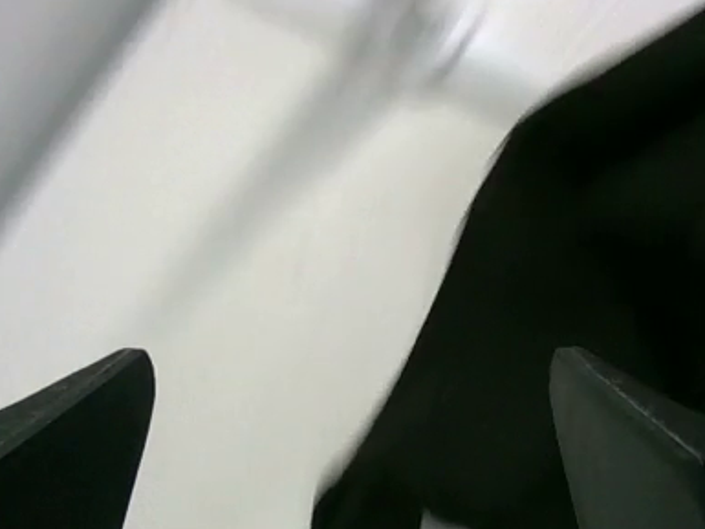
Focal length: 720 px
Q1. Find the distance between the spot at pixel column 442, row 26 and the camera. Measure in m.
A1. That's 0.473 m.

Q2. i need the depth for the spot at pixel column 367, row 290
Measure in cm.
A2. It's about 47.0 cm away.

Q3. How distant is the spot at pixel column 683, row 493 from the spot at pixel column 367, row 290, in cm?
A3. Approximately 38.7 cm.

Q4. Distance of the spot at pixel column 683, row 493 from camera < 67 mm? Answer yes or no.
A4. no

